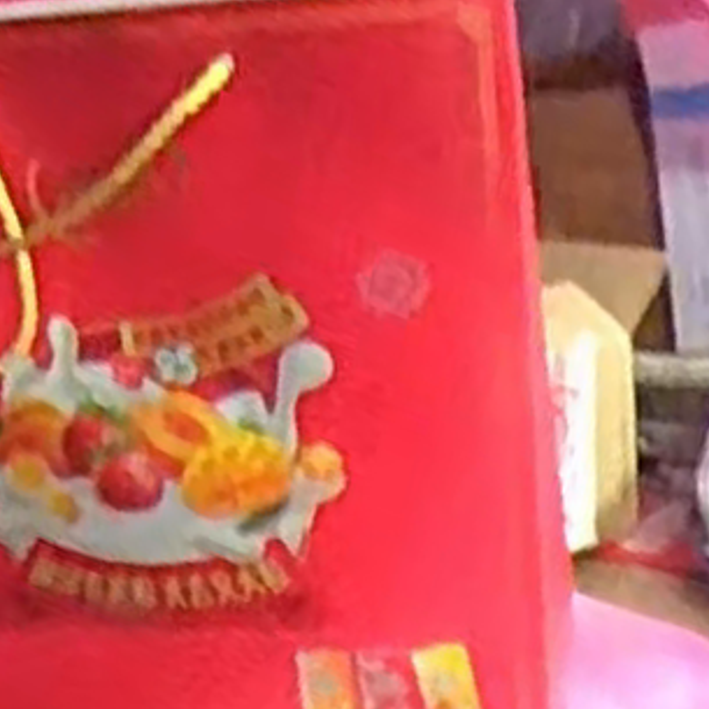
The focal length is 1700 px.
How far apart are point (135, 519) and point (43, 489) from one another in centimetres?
4.1

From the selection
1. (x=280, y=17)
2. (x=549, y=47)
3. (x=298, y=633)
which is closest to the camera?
(x=280, y=17)

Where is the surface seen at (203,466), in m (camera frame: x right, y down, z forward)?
(-0.058, 0.043, 0.655)

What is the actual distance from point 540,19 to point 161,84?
0.589 metres

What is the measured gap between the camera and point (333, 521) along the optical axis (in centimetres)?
64.1

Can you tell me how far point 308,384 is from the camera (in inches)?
24.92

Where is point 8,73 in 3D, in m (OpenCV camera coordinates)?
(-0.123, -0.099, 0.614)

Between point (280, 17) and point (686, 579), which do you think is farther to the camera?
point (686, 579)

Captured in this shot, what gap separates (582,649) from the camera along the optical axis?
2.654 feet

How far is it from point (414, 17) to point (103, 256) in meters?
0.145

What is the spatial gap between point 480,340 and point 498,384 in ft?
0.062

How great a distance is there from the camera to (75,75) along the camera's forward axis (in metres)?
0.609

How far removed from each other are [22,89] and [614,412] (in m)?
0.419

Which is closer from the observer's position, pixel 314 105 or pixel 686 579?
pixel 314 105

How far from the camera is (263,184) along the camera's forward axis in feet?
2.028

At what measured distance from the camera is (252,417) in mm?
640

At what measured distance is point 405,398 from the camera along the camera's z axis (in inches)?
24.65

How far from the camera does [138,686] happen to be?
0.726 meters

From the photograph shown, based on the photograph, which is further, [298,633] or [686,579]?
[686,579]

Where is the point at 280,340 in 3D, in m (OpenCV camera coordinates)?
(-0.028, -0.005, 0.636)

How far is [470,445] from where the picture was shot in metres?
0.629

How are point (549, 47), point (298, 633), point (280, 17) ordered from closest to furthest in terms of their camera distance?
point (280, 17)
point (298, 633)
point (549, 47)

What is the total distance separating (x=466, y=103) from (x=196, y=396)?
15.0cm
